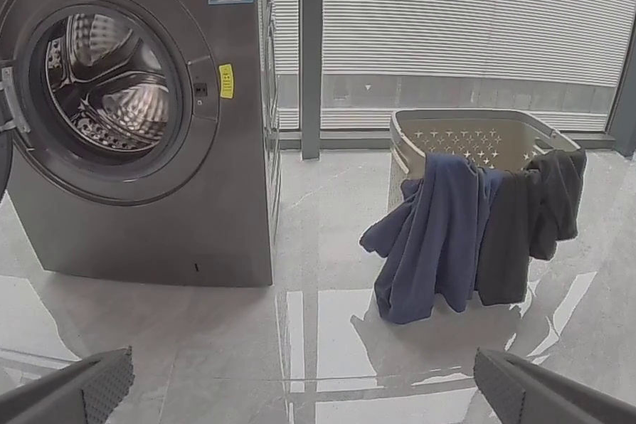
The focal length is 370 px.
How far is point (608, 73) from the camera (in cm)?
136.1
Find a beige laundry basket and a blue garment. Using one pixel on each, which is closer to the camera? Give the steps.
Beige laundry basket: pixel (504, 139), depth ≈ 86.2 cm
Blue garment: pixel (428, 242), depth ≈ 63.2 cm
Comparison: 63.2 < 86.2
Closer to the camera: blue garment
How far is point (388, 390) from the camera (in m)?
0.600
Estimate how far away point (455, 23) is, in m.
1.284
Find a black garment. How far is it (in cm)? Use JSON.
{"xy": [532, 215], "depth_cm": 63.4}
